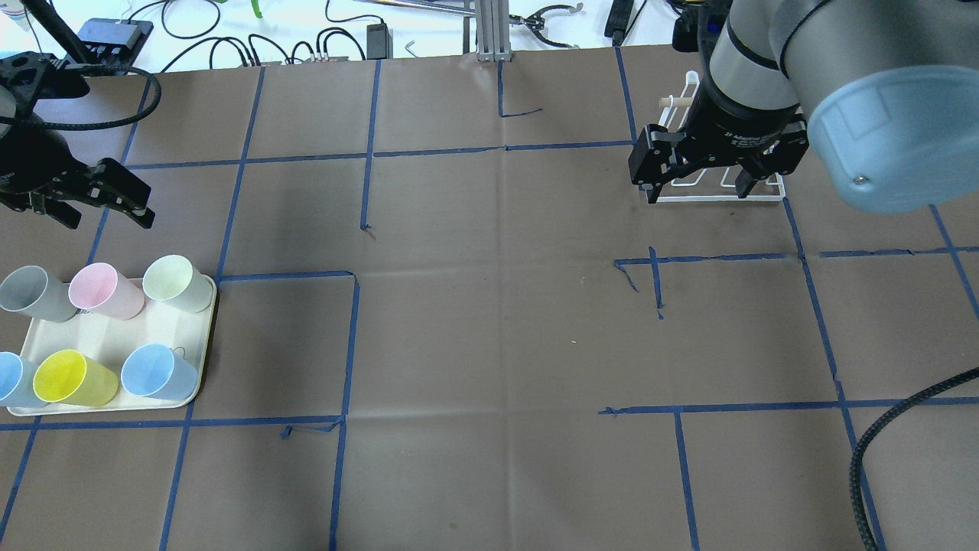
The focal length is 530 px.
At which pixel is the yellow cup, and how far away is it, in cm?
(68, 376), 80.7 cm
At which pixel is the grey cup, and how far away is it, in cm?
(27, 288), 85.9 cm
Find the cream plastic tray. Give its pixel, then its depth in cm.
(154, 359), 80.2 cm
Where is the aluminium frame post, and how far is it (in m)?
(493, 44), 1.033 m
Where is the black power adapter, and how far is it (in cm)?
(378, 37), 121.6 cm
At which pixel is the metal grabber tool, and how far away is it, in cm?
(535, 21), 121.0 cm
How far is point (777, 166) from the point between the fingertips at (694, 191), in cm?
8.1
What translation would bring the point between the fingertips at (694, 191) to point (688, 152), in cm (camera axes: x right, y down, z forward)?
-3.7, -2.1, -8.6
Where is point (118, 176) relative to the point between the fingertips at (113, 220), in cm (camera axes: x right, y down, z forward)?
6.5, -3.6, -8.4
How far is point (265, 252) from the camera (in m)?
0.919
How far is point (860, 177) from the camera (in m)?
0.253
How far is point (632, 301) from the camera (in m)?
0.845
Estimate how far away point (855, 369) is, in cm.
78.6
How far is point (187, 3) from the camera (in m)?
1.313
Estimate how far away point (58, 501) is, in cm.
77.3
